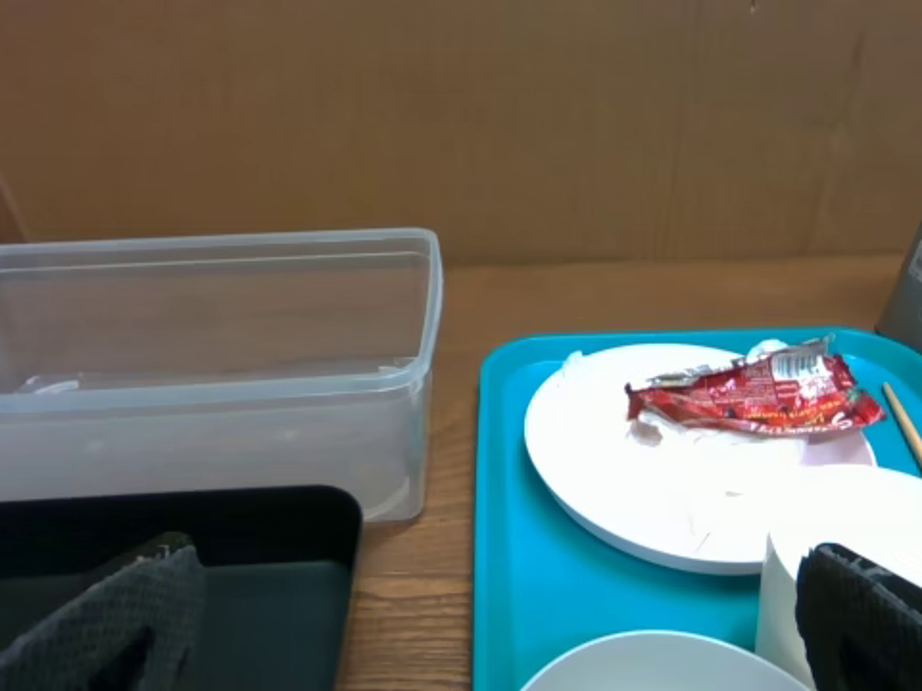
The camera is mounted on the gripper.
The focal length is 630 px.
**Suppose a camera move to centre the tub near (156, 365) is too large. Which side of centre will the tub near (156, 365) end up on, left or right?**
right

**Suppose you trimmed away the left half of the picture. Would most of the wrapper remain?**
yes

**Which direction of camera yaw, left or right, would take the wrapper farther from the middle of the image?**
left

